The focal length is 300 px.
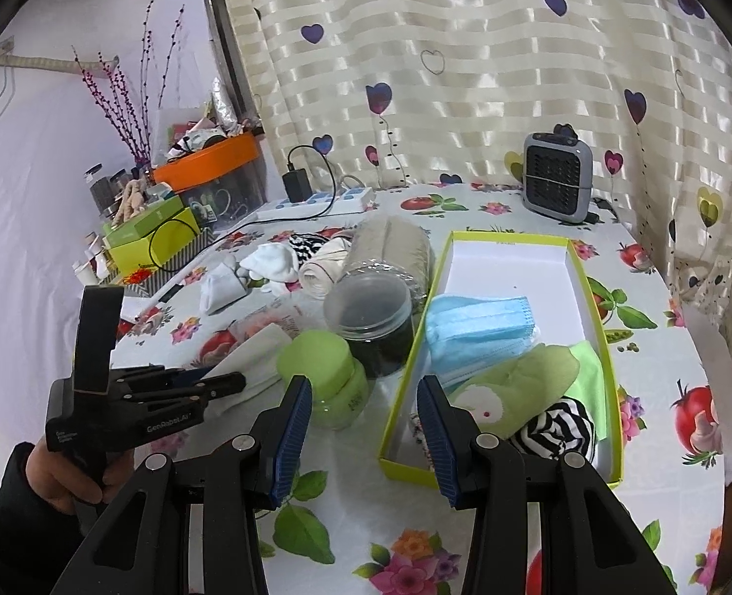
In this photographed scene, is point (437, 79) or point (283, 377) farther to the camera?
point (437, 79)

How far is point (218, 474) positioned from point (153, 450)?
0.825 feet

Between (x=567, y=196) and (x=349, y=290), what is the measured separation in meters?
0.37

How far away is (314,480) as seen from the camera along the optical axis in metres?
0.18

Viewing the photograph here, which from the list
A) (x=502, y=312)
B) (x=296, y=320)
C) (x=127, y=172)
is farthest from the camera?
(x=127, y=172)

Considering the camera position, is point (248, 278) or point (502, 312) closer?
point (502, 312)

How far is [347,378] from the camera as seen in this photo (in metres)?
0.20

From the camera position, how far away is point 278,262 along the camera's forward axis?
37.8 cm

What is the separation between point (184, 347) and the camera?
0.34m

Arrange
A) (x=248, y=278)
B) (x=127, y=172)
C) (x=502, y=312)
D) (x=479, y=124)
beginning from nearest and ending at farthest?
(x=502, y=312) < (x=248, y=278) < (x=479, y=124) < (x=127, y=172)

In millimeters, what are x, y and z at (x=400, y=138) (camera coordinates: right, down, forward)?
(71, -322, 552)

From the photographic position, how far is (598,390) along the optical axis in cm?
15.8

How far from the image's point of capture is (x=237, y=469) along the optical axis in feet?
0.21

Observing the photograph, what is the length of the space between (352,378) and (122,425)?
158 mm

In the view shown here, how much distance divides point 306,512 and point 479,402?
0.441ft

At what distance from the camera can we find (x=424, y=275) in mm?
278

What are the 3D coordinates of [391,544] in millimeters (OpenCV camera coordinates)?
(16, 148, 137)

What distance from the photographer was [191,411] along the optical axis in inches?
6.69

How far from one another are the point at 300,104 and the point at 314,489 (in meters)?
0.69

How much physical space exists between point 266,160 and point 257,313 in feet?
1.80

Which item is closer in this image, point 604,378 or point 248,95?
point 604,378

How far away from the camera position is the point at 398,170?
61.5 cm

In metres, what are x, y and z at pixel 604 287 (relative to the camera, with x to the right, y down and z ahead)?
(0.270, -0.014, 0.266)
